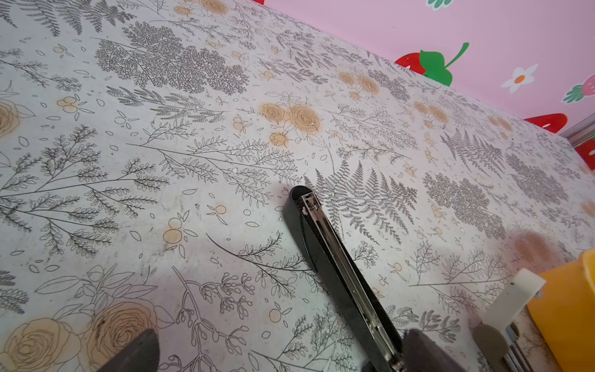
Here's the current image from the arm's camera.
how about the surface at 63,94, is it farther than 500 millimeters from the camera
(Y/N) N
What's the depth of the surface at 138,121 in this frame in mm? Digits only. 224
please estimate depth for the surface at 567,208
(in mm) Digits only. 470
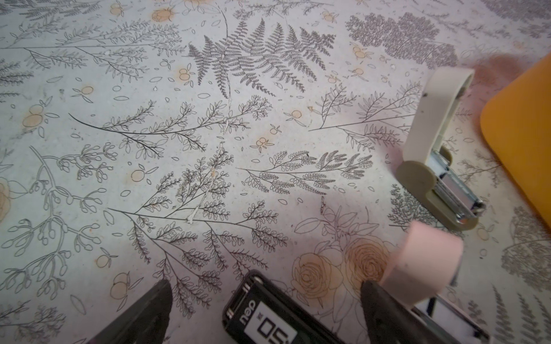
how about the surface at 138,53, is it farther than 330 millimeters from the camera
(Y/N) N
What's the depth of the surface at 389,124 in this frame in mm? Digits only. 179
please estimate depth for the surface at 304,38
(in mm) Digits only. 209
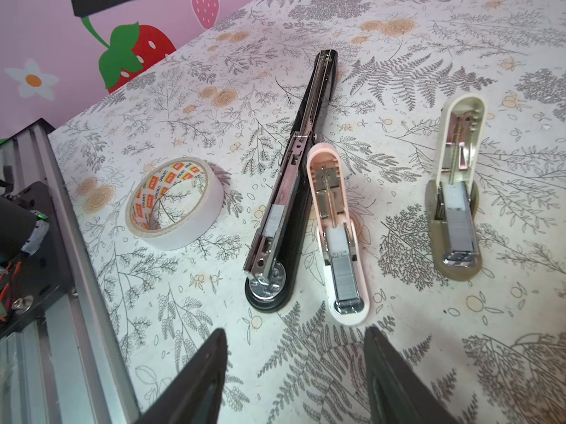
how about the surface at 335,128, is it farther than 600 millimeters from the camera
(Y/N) N
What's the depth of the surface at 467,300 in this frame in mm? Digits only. 146
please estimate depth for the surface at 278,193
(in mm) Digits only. 196
